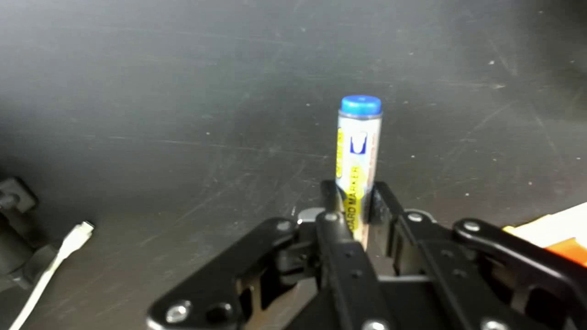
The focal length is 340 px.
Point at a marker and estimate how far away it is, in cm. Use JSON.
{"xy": [359, 113], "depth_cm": 13.9}
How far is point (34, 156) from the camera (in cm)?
21.5
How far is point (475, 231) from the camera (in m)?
0.117
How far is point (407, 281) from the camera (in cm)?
9.6
